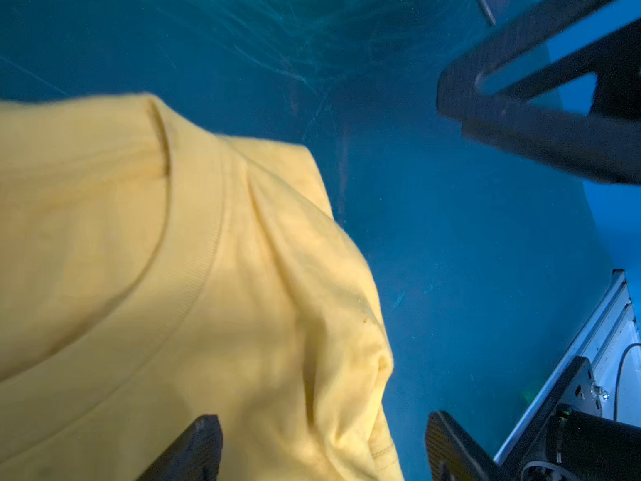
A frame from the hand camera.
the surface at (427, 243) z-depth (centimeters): 20
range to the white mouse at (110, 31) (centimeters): White mouse not visible.
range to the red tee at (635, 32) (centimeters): Not in frame.
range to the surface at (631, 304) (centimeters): 38
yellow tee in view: Yep.
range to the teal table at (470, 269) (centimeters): 22
